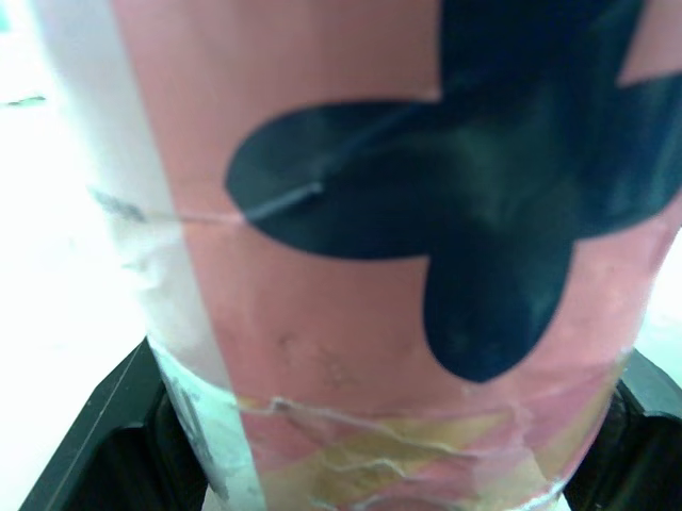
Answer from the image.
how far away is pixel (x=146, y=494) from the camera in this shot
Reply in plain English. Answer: It's roughly 6.3 cm from the lens.
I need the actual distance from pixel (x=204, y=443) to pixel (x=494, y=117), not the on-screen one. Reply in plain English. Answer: Estimated: 5.9 cm.
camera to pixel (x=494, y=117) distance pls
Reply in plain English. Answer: Approximately 4.2 cm.
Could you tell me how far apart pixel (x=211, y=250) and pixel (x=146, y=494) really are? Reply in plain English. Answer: It's about 4.2 cm.
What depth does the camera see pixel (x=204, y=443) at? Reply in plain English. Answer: It's roughly 6.2 cm from the lens.
